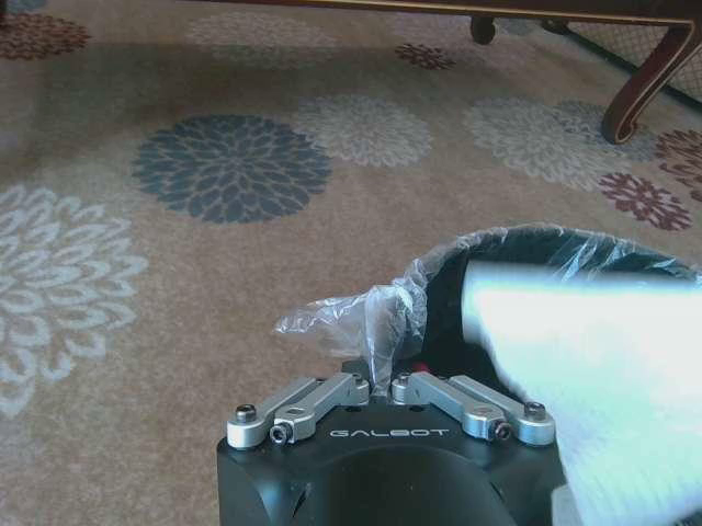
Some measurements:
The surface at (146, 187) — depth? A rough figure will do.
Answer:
0.77 m
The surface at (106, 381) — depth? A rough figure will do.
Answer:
0.52 m
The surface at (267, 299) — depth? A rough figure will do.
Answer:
0.64 m
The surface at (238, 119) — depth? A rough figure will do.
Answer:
0.97 m
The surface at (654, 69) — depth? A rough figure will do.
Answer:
1.06 m
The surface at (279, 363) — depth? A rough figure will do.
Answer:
0.57 m
